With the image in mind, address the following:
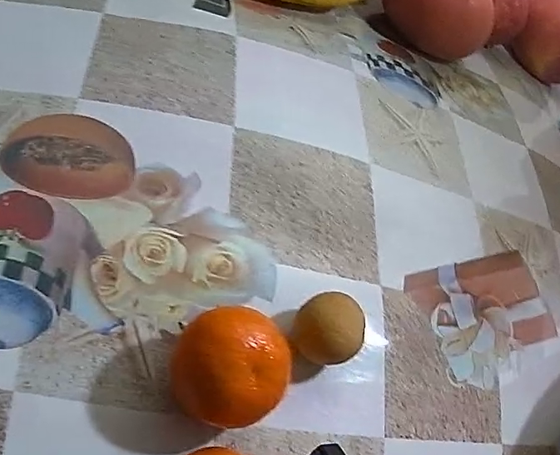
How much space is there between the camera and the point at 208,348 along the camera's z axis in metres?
0.137

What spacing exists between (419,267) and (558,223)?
0.135 meters

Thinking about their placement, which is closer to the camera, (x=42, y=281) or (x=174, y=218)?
(x=42, y=281)

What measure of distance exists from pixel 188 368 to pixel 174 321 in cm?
3.3

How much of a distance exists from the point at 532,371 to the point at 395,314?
0.287 feet

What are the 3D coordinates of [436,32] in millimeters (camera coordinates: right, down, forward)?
(103, -123, 296)

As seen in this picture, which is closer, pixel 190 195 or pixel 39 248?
pixel 39 248

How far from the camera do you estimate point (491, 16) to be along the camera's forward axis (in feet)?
0.973

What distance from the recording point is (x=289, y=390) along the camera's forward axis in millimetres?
172

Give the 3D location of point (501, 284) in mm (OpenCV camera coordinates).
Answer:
(113, 24, 241)

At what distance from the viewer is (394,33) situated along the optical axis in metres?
0.321

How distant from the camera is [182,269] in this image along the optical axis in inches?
7.01

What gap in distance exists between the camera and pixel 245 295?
18.3 centimetres

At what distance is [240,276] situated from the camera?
186 mm

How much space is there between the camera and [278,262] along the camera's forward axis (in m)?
0.196

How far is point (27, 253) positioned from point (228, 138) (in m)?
0.097

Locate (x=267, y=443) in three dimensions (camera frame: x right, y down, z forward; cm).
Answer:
(-0.2, 7.1, 16.0)

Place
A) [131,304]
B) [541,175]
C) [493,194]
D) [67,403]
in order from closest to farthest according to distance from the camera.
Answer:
[67,403] → [131,304] → [493,194] → [541,175]

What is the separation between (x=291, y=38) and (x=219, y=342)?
188 mm

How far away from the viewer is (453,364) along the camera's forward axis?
0.206m

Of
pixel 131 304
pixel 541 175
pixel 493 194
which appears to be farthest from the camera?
pixel 541 175

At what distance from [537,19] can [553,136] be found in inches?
3.94

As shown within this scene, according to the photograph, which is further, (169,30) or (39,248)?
(169,30)
